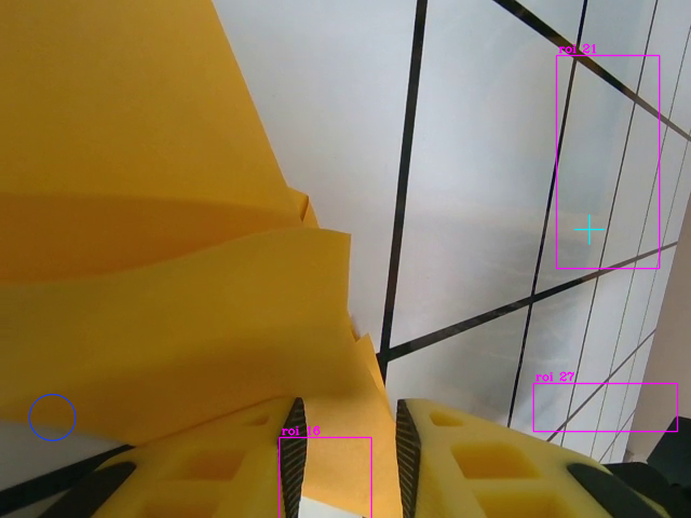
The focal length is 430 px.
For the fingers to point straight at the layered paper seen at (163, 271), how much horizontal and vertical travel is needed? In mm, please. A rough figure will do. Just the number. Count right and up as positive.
[-29, 41]

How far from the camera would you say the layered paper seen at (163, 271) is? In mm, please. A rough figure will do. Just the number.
66

